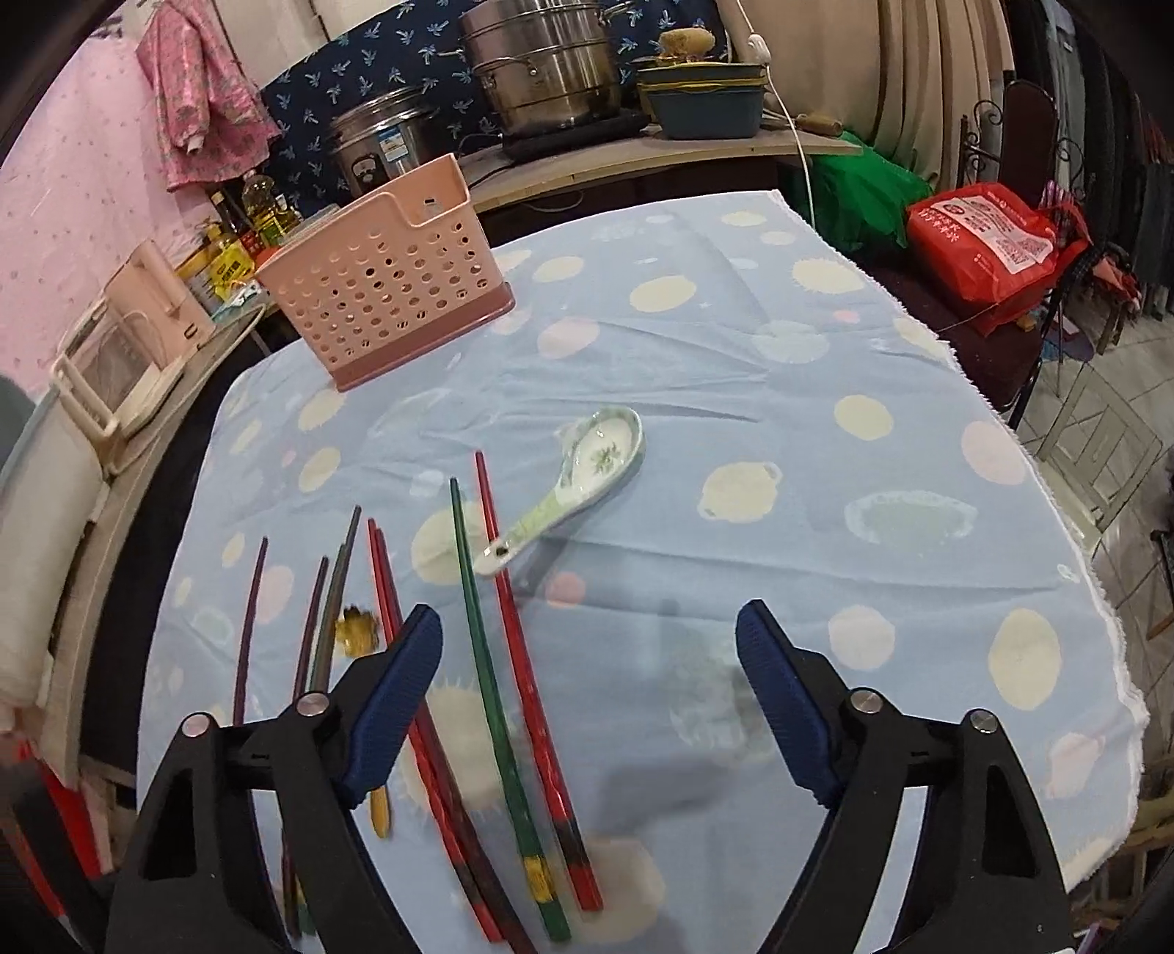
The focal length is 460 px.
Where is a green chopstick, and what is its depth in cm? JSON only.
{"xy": [536, 866], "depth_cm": 12.7}
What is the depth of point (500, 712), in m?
0.171
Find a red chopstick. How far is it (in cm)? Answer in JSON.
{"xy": [556, 793], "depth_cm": 14.4}
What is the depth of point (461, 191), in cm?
30.8
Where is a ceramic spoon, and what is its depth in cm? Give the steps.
Position in the image: (605, 448)
Endpoints: (474, 566), (638, 417)
Size in pixels = √((638 − 474)² + (566 − 417)²) = 222 px
Real size ≈ 11.6 cm
Distance = focal length × real size ÷ size in pixels = 460 × 11.6 ÷ 222 = 24.0 cm
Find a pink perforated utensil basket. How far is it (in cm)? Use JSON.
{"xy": [397, 273], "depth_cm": 31.1}
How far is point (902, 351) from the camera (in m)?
0.231
